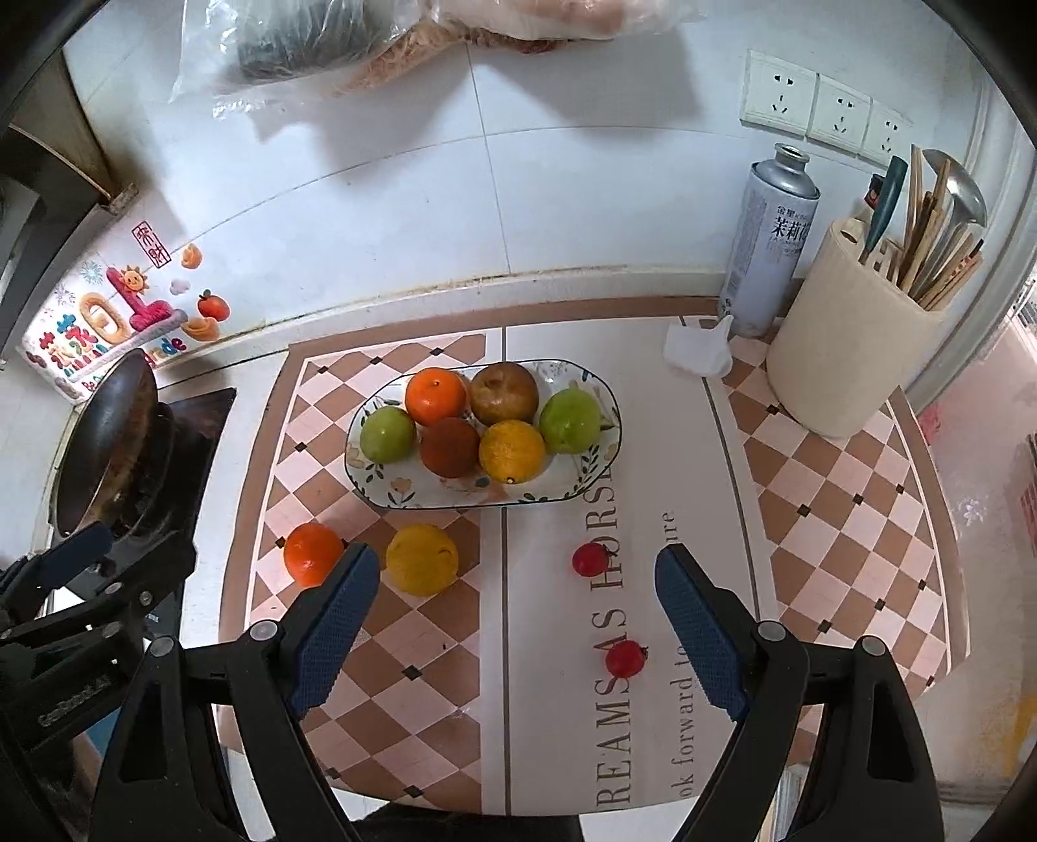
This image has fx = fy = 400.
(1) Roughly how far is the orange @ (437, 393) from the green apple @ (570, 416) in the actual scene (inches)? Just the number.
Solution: 5.1
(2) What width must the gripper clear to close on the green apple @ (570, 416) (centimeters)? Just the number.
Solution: 5.4
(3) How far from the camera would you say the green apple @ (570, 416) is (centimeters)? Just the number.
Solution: 34.2
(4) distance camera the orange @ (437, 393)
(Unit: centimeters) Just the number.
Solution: 37.6
